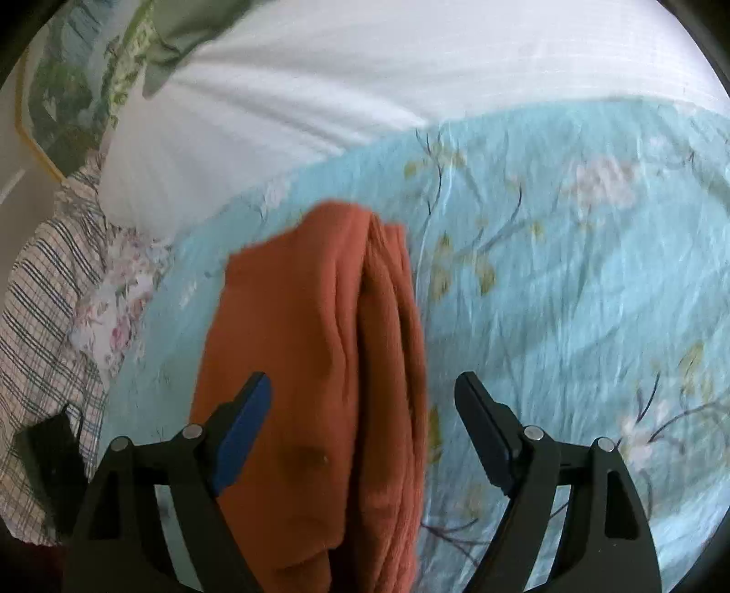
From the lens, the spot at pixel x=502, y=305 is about 14 cm away.
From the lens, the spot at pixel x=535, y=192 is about 16 cm away.
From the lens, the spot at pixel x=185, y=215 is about 50 cm away.
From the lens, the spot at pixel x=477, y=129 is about 23 cm away.
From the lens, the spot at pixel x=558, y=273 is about 13 cm away.
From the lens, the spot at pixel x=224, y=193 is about 43 cm away.
